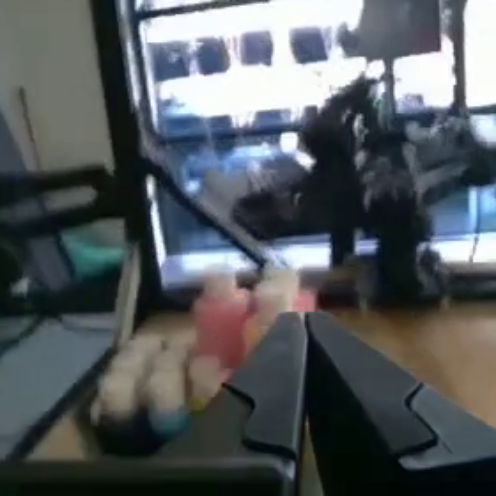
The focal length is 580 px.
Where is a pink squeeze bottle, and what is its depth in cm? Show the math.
Location: (220, 310)
Endpoints: (222, 271), (222, 365)
Size in the image = 365 - 271 = 94 px
Real size ≈ 7.5 cm
Depth = focal length · real size / size in the image = 580 · 7.5 / 94 = 46.3 cm
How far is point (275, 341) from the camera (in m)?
0.089
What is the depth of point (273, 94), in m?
2.812
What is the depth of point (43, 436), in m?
0.560
